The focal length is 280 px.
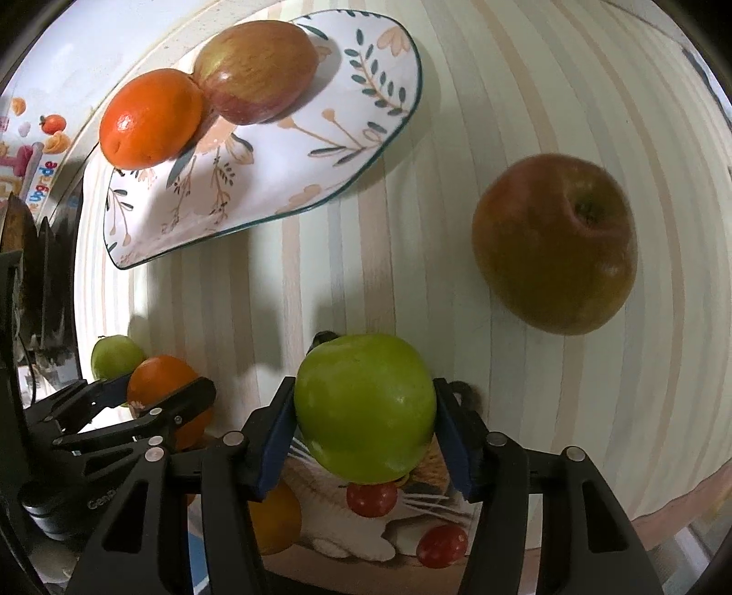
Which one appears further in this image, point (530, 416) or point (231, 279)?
point (231, 279)

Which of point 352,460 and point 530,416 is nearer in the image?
point 352,460

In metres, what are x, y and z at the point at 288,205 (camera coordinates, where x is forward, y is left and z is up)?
(0.119, 0.034, 0.041)

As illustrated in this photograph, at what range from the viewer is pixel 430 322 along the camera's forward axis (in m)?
0.13

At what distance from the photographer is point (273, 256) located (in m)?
0.15

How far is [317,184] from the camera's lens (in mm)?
122

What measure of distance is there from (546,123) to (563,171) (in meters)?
0.08

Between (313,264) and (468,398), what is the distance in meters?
0.10

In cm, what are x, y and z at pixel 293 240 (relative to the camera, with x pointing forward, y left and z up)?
(14.4, 3.8, 3.0)

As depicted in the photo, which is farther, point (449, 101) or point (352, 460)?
point (449, 101)

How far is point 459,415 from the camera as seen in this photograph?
8.4cm

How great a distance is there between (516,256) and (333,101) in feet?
0.42

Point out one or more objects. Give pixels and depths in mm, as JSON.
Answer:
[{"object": "green apple", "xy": [364, 407], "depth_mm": 85}, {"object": "brownish apple", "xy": [555, 242], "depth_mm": 66}, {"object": "cat-print mat", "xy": [411, 513], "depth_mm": 127}]

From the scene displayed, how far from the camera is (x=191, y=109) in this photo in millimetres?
129

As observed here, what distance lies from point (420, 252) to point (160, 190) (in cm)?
20.3

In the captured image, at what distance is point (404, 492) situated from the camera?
5.03 inches

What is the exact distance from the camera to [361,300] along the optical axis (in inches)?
5.32

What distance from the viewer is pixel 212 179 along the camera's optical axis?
0.501ft
